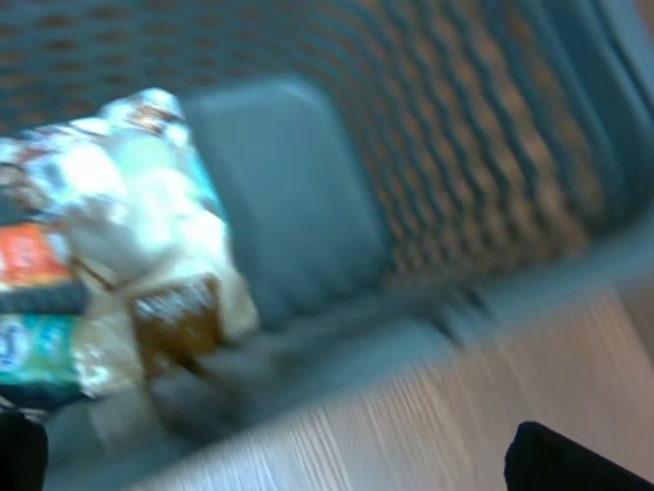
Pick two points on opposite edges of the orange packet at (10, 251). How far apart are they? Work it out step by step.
Physical size ≈ 4.9 cm
Endpoints: (6, 226), (16, 288)
Size in pixels = √((16 - 6)² + (288 - 226)²) = 63 px
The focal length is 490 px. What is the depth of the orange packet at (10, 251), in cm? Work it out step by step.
Distance = focal length · physical size / size in pixels = 490 · 4.9 / 63 = 38.1 cm
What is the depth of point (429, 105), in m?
0.367
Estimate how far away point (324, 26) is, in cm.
41.4
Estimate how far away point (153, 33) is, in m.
0.362
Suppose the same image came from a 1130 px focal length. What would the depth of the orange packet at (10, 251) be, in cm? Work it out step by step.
Distance = focal length · physical size / size in pixels = 1130 · 4.9 / 63 = 87.9 cm
